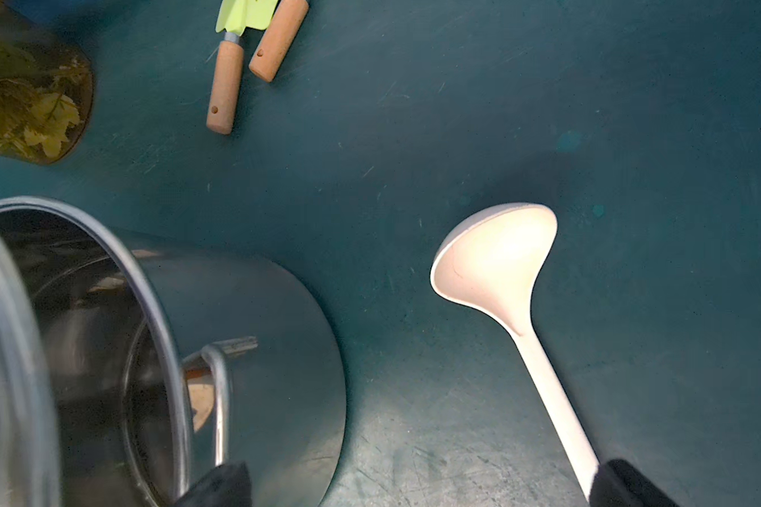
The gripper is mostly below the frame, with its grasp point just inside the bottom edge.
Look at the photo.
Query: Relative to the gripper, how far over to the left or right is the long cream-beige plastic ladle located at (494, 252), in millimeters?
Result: right by 56 mm
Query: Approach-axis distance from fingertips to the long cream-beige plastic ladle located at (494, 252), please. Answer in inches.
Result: 7.1 in
